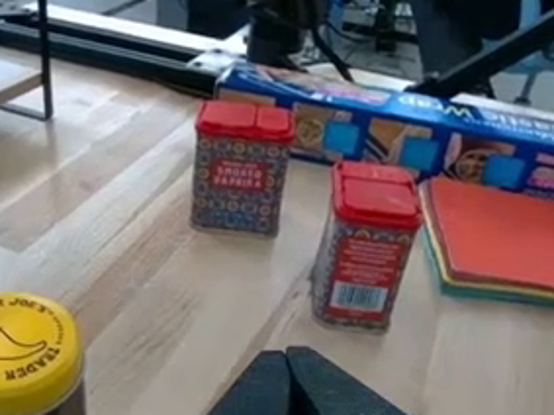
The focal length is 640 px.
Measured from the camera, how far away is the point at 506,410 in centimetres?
35.1

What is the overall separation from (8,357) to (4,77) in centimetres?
41.8

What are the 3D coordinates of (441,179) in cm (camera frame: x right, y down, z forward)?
(13.6, -2.2, 55.0)

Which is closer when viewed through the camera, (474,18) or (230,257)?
(230,257)

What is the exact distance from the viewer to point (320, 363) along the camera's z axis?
0.097 meters

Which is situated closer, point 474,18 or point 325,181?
point 325,181

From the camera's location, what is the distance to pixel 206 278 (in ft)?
1.352

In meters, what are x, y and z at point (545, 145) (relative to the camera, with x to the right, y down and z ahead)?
(0.212, -0.048, 0.533)

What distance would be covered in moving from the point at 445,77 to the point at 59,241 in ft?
1.225

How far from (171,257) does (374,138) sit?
21.8 cm

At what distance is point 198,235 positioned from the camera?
45.4 centimetres

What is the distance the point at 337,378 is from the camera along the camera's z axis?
0.090 m

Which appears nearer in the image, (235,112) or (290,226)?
(235,112)

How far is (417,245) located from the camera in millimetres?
486

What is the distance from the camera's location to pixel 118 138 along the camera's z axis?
1.880 ft

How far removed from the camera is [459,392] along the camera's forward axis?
0.357m

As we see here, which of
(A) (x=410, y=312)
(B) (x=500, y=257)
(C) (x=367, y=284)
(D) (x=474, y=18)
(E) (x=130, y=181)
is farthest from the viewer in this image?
(D) (x=474, y=18)

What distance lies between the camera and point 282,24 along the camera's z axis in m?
0.628

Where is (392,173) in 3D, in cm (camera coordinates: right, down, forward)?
(6.8, -2.0, 39.4)

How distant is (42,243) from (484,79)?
0.405m

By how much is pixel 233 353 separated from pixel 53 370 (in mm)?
177

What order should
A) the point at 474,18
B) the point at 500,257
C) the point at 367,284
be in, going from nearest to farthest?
1. the point at 367,284
2. the point at 500,257
3. the point at 474,18

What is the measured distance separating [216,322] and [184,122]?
11.48 inches
